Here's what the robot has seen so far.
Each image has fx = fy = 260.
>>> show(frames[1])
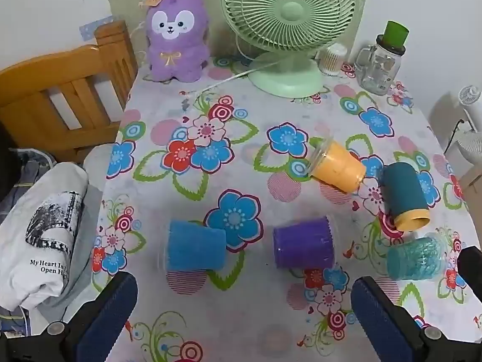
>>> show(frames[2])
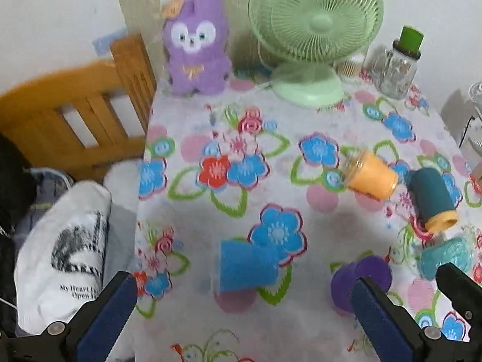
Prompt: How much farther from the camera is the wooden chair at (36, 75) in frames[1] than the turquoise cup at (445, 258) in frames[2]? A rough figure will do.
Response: 7 inches

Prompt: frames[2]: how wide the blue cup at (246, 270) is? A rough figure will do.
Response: 3 inches

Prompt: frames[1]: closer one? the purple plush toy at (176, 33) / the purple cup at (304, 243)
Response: the purple cup

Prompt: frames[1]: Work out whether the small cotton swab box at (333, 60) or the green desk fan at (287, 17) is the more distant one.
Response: the small cotton swab box

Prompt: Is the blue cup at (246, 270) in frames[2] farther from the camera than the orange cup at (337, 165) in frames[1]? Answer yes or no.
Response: no

